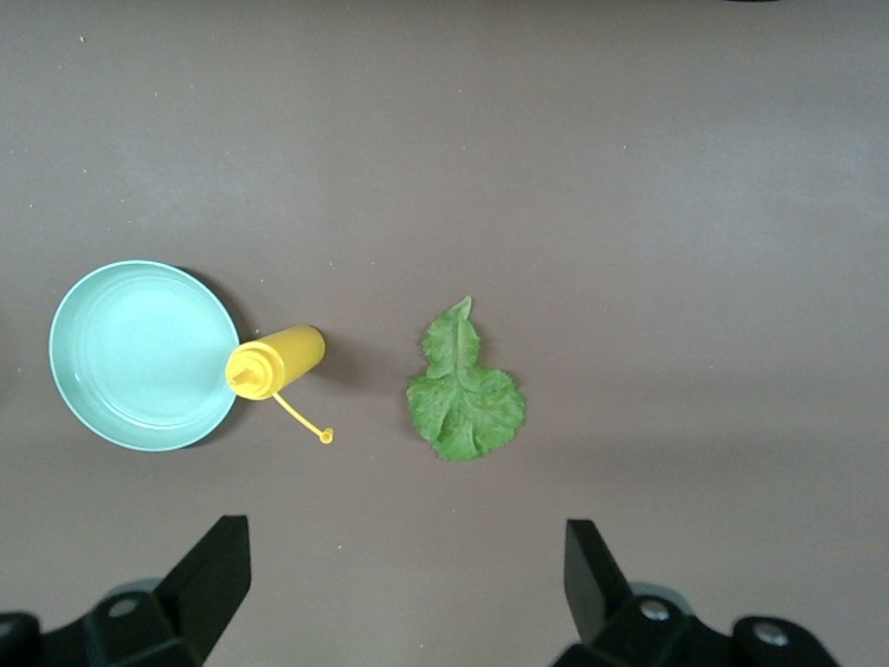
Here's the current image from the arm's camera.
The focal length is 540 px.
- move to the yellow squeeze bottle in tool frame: 13 centimetres left / 1 centimetre up / 26 centimetres forward
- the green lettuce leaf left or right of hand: right
